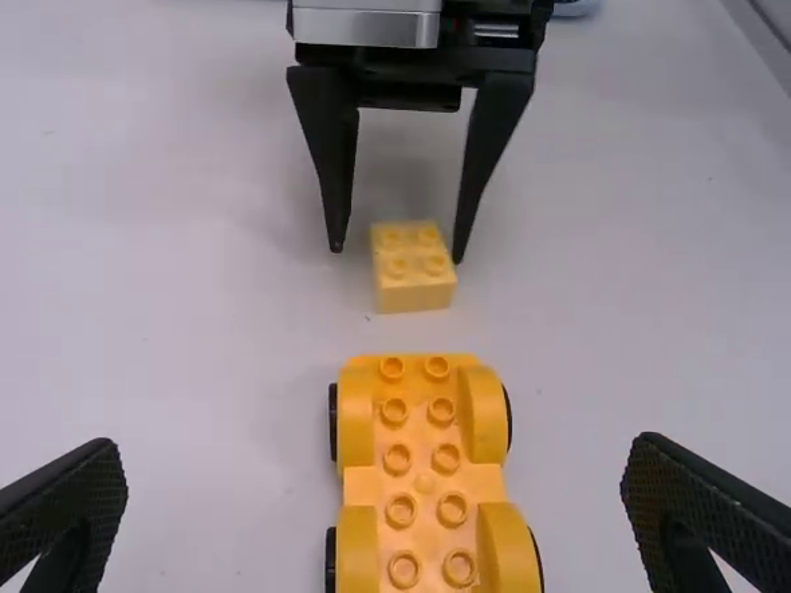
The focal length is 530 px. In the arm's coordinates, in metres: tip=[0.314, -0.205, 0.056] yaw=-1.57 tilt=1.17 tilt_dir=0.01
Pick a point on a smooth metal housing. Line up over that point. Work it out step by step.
Smooth metal housing: at (368, 0)
Where the gripper would land: (382, 554)
Gap right in the image ≈ -0.001 m
Gap up in the image ≈ 0.123 m
Image right, in the arm's axes = (cos(yaw), sin(yaw)) = (cos(-1.57), sin(-1.57)) = (0.001, -1.000)
Image up, in the arm's axes = (-sin(yaw), cos(yaw)) = (1.000, 0.001)
Move = gap right · image right + gap up · image up = -0.001 · (0.001, -1.000) + 0.123 · (1.000, 0.001) = (0.123, 0.001) m
Target = tip + move = (0.314, -0.205) + (0.123, 0.001) = (0.437, -0.204) m
Length of the move = √(0.123² + 0.001²) = 0.123 m
Already lined up (within 0.02 m)? 0.123 ≥ 0.02, so no
